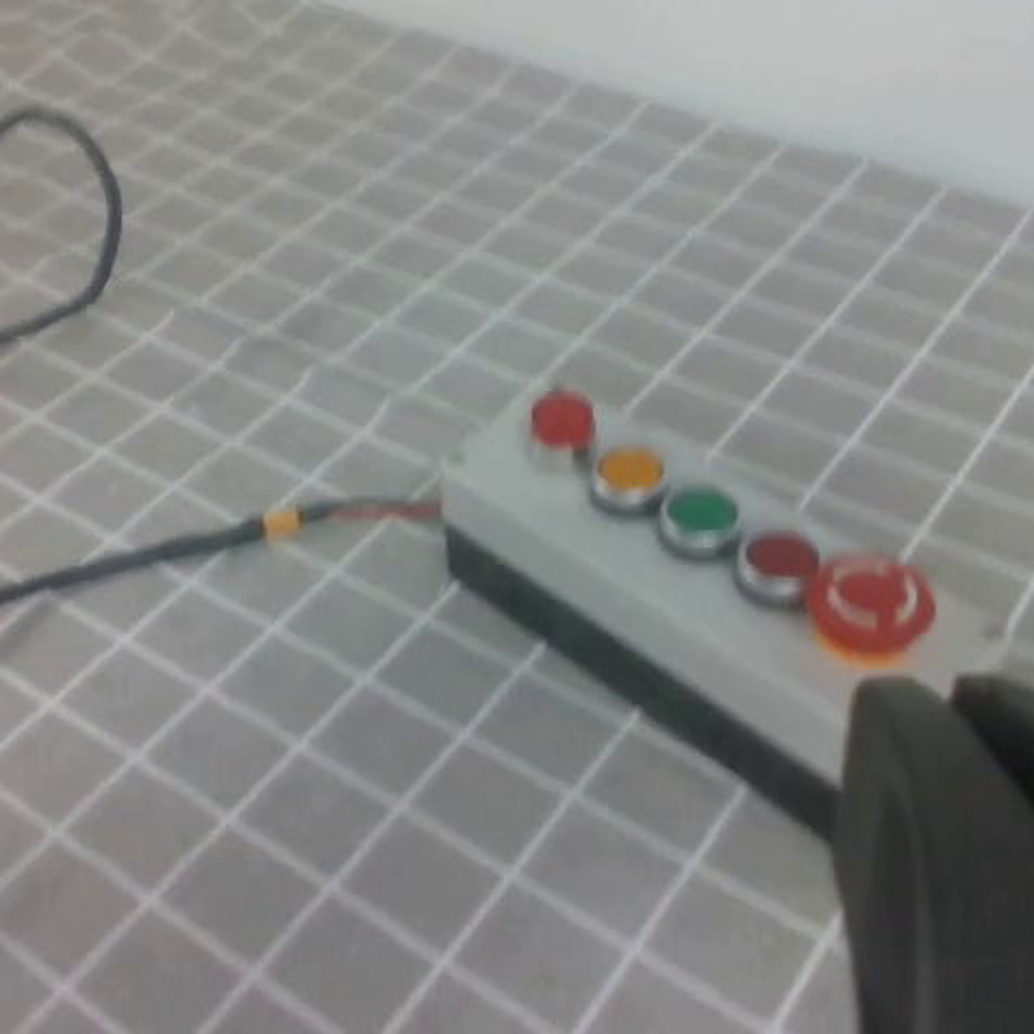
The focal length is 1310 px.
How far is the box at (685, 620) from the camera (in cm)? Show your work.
Actual size ≈ 9.1 cm
Opposite edges: (630, 700), (772, 497)
Size in pixels = sqrt((772 - 630)^2 + (700 - 497)^2) = 248 px
Distance from the camera = focal length * actual size / size in pixels = 1310 * 9.1 / 248 = 48.1 cm
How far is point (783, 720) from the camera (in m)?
0.434
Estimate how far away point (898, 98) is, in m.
0.735
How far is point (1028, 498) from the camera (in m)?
0.557
